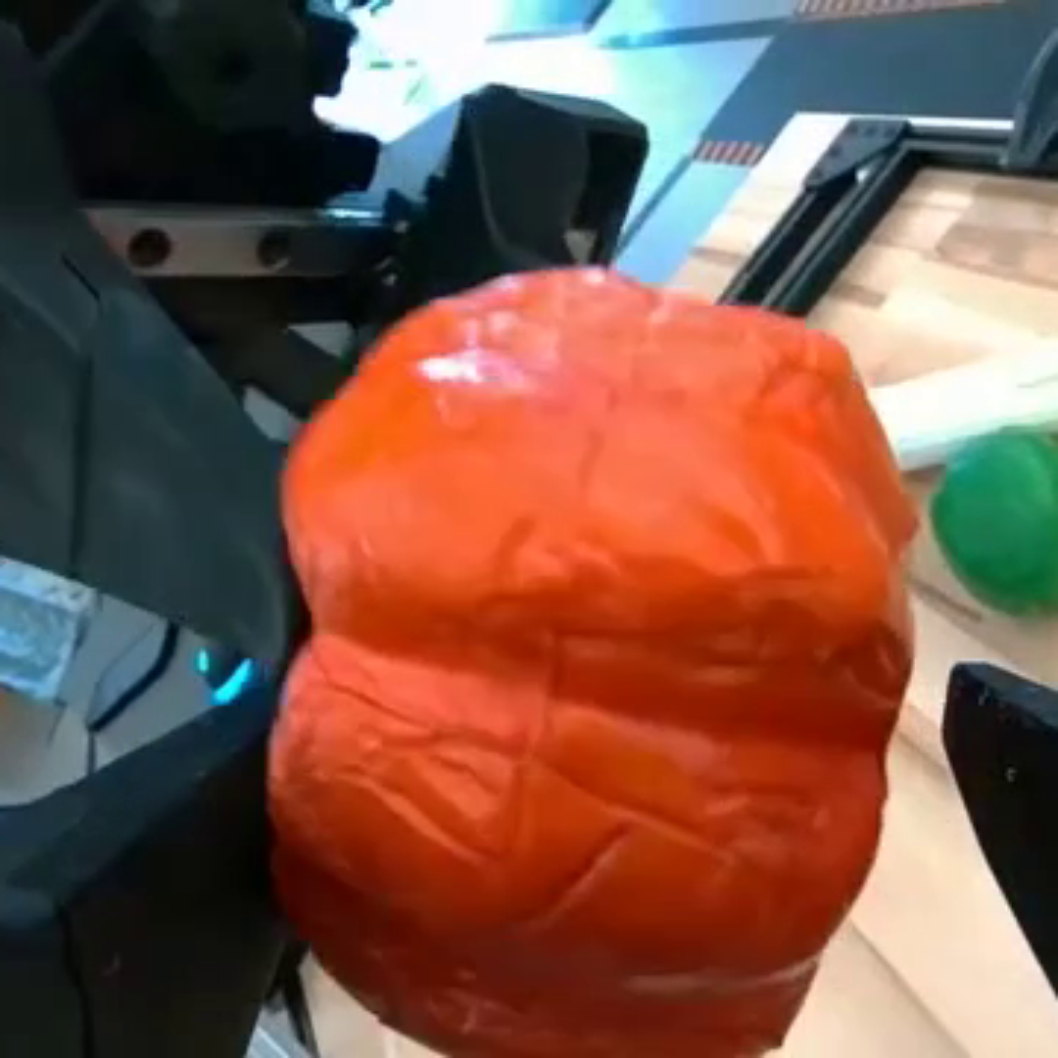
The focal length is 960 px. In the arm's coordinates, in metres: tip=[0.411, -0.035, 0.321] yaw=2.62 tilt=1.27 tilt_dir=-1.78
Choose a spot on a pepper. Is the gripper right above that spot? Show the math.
Pepper: pixel (586, 636)
Spot straight below the gripper: (653, 699)
Gap right in the image ~ 0.020 m (measured parallel to the ground, though from here the point appears left of the landing spot)
Gap up in the image ~ -0.021 m (measured parallel to the ground, though from here the point appears above the landing spot)
Image right, in the arm's axes = (cos(yaw), sin(yaw)) = (cos(2.62), sin(2.62)) = (-0.867, 0.498)
Image up, in the arm's axes = (-sin(yaw), cos(yaw)) = (-0.498, -0.867)
Move = gap right * image right + gap up * image up = 0.020 * (-0.867, 0.498) + (-0.021) * (-0.498, -0.867) = (-0.007, 0.028) m
Goal = tip + move = (0.411, -0.035) + (-0.007, 0.028) = (0.404, -0.007) m
Length of the move = sqrt((-0.007)**2 + 0.028**2) = 0.029 m
Lined up (within 0.02 m)? 0.029 >= 0.02, so no
